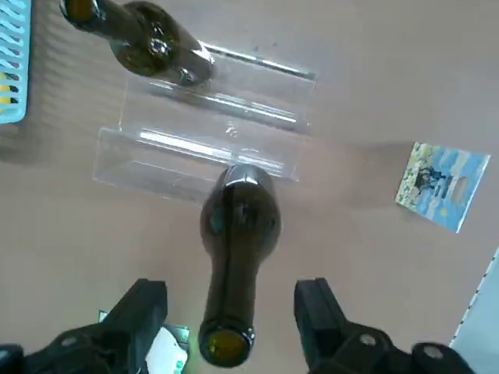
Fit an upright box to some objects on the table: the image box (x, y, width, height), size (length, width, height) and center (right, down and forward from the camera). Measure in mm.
- light blue notebook: [395, 143, 95, 89], [117, 34, 151], [308, -10, 502] mm

